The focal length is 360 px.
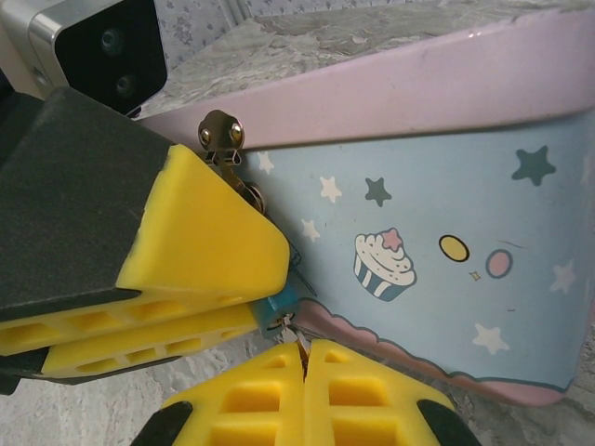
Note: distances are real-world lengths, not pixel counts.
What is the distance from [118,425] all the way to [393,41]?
17.13 inches

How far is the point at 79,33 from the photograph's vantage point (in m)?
0.104

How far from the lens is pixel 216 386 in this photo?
70 mm

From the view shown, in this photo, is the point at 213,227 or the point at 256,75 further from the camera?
the point at 256,75

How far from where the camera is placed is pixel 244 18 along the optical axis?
716 mm

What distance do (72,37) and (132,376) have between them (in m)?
0.186

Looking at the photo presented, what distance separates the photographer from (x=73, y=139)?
7.2cm

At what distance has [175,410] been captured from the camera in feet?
0.204

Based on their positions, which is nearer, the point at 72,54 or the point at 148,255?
the point at 148,255

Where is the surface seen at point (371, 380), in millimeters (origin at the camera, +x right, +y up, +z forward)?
(14, -31, 71)

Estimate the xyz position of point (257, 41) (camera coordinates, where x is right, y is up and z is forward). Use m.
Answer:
(-0.066, 0.288, 0.573)

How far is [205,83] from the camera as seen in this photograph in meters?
0.521

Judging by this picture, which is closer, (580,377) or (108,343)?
(108,343)

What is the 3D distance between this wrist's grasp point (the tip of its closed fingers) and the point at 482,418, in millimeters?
99

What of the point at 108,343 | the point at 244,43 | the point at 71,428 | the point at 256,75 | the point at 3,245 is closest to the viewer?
the point at 3,245

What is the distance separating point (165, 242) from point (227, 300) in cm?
2.2

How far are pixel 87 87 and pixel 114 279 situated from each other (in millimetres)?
75

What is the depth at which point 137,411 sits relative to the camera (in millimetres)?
198

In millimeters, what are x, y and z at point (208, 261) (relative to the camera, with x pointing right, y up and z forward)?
(-20, -8, 78)

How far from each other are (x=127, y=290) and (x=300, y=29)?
0.569 m

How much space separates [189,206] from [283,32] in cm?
56.6

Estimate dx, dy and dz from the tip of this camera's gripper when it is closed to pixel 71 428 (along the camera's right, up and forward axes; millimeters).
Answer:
(-130, -81, 110)

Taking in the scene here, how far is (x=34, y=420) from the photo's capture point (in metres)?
0.215

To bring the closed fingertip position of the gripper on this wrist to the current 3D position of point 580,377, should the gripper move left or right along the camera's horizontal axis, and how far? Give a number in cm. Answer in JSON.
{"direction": "right", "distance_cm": 11.1}

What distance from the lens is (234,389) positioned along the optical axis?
0.233ft

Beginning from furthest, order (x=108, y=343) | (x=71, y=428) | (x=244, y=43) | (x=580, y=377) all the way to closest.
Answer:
1. (x=244, y=43)
2. (x=71, y=428)
3. (x=580, y=377)
4. (x=108, y=343)

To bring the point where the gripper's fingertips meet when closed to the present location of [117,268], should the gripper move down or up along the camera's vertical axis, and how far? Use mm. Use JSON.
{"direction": "up", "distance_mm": 27}
